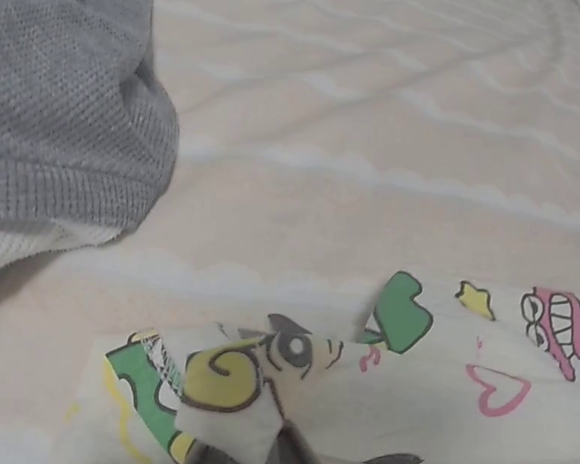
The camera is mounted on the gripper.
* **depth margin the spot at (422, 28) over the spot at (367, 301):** 20 cm.
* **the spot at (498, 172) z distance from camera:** 24 cm.
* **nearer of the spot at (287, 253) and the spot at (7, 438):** The spot at (7, 438).
